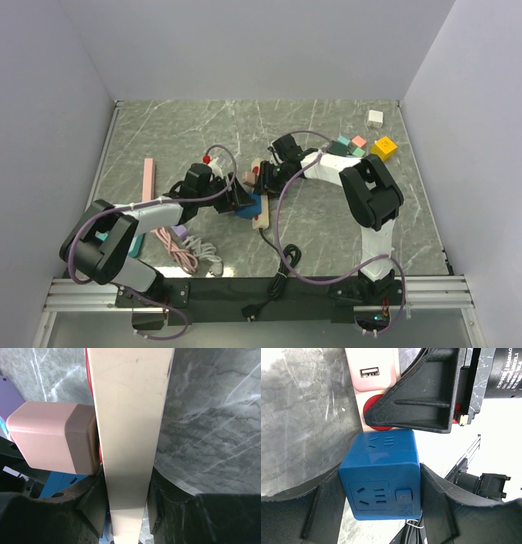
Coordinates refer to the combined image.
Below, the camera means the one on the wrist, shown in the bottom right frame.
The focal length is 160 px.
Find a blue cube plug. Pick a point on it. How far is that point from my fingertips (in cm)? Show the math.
Where the fingertips would meet: pixel (384, 465), depth: about 14.9 cm
Blue cube plug: pixel (381, 474), depth: about 11.3 cm
Forward = object depth - fingertip depth = 11.3 - 14.9 = -3.6 cm
Right of the fingertips: about -0.1 cm
Down from the fingertips: about 0.2 cm
Total distance = sqrt(forward^2 + right^2 + down^2) = sqrt((-3.6)^2 + (-0.1)^2 + 0.2^2) = 3.6 cm
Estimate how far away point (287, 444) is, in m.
0.136
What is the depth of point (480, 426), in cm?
66.2
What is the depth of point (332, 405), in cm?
15.9
